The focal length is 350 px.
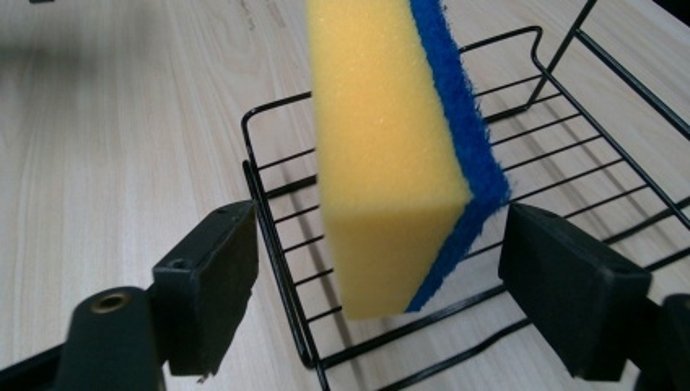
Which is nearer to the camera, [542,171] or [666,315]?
[666,315]

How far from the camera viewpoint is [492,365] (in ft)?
0.57

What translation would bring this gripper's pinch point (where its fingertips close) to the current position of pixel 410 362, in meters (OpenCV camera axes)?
(0.025, 0.075, 0.064)

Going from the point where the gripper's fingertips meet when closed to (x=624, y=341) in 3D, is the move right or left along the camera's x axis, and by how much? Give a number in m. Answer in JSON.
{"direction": "right", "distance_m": 0.046}

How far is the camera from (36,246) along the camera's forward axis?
0.22 meters

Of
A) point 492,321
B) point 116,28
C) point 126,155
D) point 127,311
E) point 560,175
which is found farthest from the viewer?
point 116,28

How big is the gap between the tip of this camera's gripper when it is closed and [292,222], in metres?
0.11

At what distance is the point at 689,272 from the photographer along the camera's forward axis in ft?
0.64

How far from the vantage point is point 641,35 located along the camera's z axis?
293mm

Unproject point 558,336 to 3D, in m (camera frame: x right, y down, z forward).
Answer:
(0.049, 0.032, 0.079)

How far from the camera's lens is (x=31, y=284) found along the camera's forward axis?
20.6 centimetres

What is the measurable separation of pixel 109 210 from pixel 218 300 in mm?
199

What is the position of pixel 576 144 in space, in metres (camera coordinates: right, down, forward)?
(0.155, -0.035, 0.232)

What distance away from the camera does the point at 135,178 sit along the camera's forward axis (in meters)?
0.24

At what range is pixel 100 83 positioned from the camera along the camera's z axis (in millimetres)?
289

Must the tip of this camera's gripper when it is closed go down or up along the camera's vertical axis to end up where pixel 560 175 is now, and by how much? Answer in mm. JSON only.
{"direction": "up", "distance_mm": 22}

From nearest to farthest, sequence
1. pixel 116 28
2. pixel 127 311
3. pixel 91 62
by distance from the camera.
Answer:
pixel 127 311 → pixel 91 62 → pixel 116 28

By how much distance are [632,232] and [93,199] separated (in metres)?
0.34

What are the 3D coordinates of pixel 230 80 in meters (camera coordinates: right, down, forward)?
(-0.090, -0.092, 0.281)

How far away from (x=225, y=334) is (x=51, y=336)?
7.06 inches

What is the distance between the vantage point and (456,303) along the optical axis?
0.19 meters

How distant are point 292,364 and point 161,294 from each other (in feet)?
0.43

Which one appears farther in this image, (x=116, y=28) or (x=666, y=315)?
(x=116, y=28)

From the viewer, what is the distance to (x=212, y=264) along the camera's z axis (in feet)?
0.23

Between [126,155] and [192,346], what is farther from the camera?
[126,155]

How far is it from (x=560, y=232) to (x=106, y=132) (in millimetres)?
296

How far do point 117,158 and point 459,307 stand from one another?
246mm
